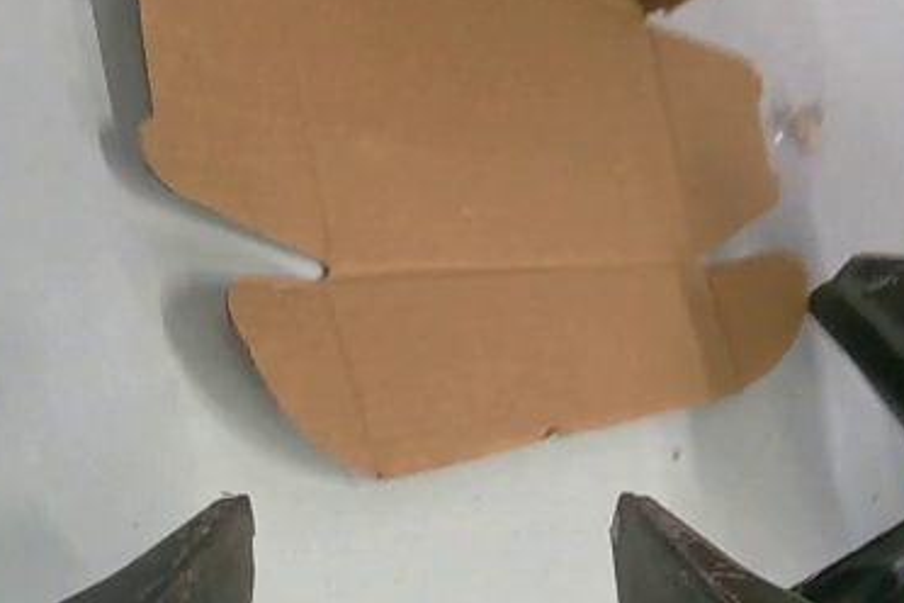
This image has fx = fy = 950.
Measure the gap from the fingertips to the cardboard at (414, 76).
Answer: 5 in
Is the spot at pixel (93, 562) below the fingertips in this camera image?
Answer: yes
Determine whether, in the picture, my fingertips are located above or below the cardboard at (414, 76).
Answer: below
